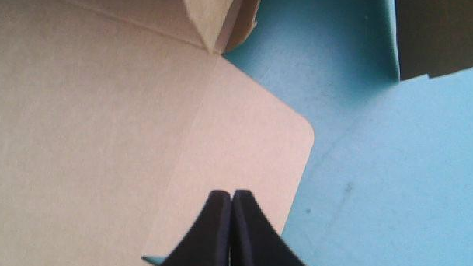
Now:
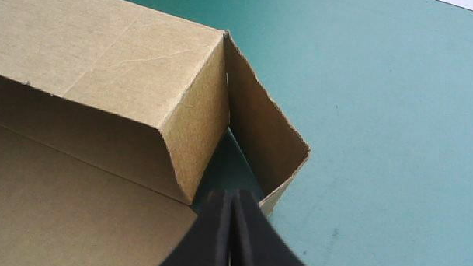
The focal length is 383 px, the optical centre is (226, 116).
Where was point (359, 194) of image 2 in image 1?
[384, 137]
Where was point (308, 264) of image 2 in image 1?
[312, 224]
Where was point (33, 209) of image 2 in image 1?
out of view
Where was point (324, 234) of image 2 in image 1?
[334, 189]
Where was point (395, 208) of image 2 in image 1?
[430, 155]
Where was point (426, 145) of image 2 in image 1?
out of view
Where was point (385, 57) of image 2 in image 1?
out of view
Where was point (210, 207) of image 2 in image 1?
on the gripper
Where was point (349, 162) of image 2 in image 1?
[376, 94]
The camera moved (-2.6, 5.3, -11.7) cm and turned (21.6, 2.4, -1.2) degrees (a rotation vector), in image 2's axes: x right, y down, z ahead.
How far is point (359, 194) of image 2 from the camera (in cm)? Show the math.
Match in image 1: (384, 137)
Lens distortion: small
With the camera's turn undone = (384, 137) rotated by (-21.6, -2.4, 1.2) degrees = (378, 294)
Shift in y = 294 - 194 = 100 px
Pixels from centre = 294 - 116 = 178 px
Depth = (focal length × move down - pixels from centre × move ahead) / shift = (383 × 5.3 - 178 × (-11.7)) / 100 = (2029.9 - (-2082.6)) / 100 = 4112.5 / 100 = 41.1 cm
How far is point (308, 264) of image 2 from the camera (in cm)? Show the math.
Match in image 1: (312, 224)
Lens distortion: small
With the camera's turn undone = (312, 224) rotated by (-21.6, -2.4, 1.2) degrees = (307, 408)
Shift in y = 408 - 264 = 144 px
Pixels from centre = 408 - 116 = 292 px
Depth = (focal length × move down - pixels from centre × move ahead) / shift = (383 × 5.3 - 292 × (-11.7)) / 144 = (2029.9 - (-3416.4)) / 144 = 5446.3 / 144 = 37.8 cm
